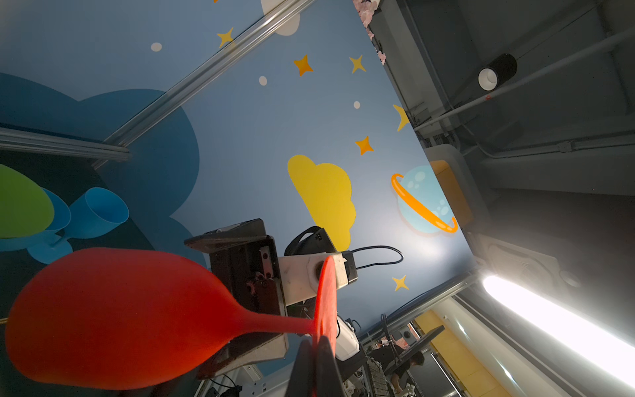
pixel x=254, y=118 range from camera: 721 mm
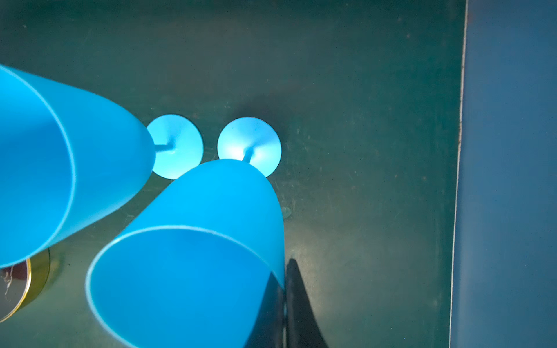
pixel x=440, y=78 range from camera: 249 mm
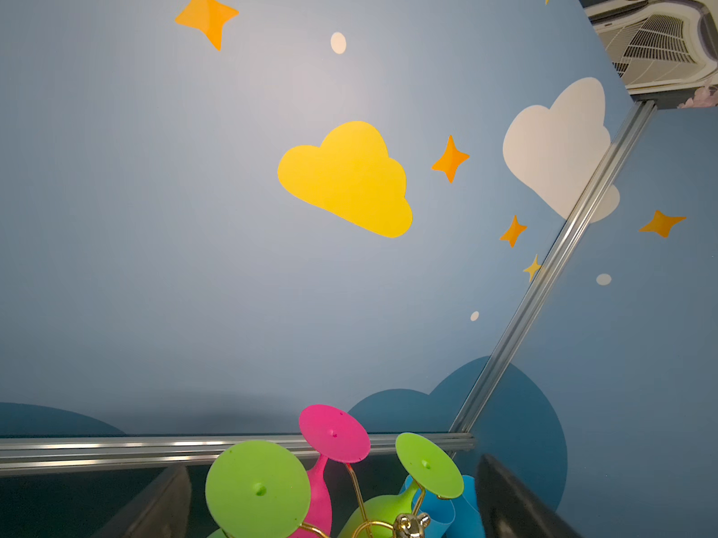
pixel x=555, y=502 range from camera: 681 mm
